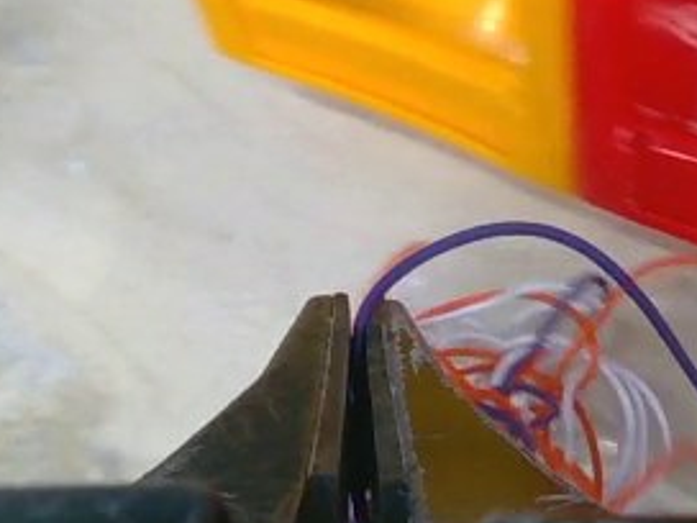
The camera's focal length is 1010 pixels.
From the lens, pixel (559, 324) is about 266 millimetres away.
From the lens, pixel (224, 421) is about 97 millimetres away.
From the lens, pixel (57, 306) is about 368 millimetres away.
From the lens, pixel (57, 198) is about 371 millimetres away.
From the lens, pixel (303, 516) is about 72 millimetres away.
From the lens, pixel (183, 349) is about 335 millimetres away.
